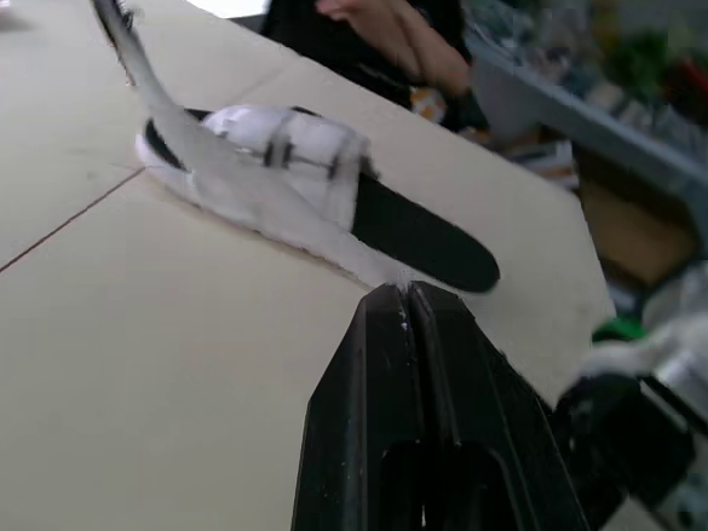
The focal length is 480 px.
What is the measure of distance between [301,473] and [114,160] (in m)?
0.290

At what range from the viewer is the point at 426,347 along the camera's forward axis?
0.234 ft

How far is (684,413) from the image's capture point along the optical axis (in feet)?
0.554

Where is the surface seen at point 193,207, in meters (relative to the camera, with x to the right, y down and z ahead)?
(-0.101, -0.037, 0.298)

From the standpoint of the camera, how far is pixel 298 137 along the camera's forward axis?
279mm

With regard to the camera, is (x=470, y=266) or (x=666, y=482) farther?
(x=470, y=266)

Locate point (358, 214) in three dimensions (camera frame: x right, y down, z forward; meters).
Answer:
(0.003, -0.034, 0.318)

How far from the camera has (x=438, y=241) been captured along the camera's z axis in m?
0.342

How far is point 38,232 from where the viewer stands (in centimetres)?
23.6

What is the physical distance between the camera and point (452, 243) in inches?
13.65

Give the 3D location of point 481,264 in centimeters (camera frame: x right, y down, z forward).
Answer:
(9.3, -0.1, 34.6)

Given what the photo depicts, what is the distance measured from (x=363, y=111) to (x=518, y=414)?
0.453 m

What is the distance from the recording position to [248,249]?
29.1cm

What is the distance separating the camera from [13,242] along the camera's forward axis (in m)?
0.227

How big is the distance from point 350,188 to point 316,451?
0.783 feet

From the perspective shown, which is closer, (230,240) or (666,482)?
(666,482)

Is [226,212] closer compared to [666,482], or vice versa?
[666,482]

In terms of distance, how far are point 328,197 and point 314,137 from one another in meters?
0.037

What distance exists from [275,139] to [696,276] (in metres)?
0.225

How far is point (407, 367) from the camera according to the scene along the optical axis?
6.8 cm
